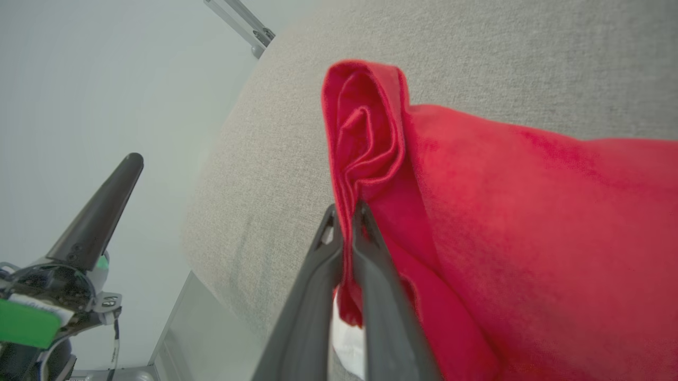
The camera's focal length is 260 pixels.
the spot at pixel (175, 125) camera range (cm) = 88.5
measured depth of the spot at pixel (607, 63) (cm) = 14.0
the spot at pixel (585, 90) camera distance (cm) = 14.1
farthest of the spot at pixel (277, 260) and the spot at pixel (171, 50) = spot at pixel (171, 50)
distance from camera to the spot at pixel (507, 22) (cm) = 19.2
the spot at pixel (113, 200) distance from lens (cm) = 17.3
